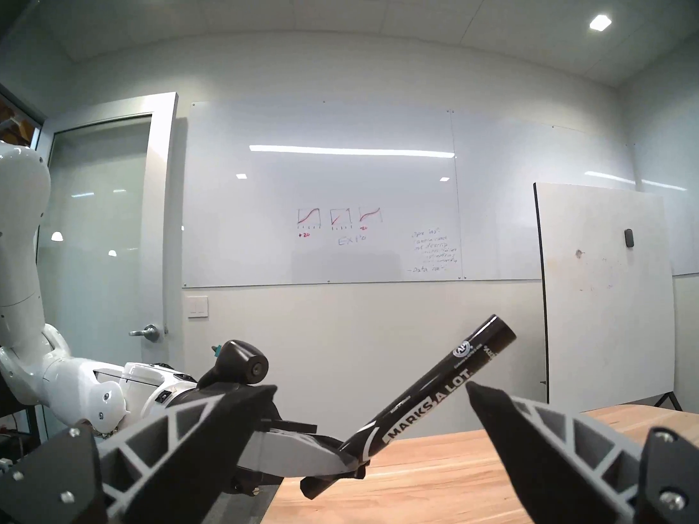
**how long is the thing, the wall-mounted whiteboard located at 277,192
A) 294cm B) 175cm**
B) 175cm

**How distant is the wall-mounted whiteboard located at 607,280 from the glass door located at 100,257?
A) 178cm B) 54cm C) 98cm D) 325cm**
D) 325cm

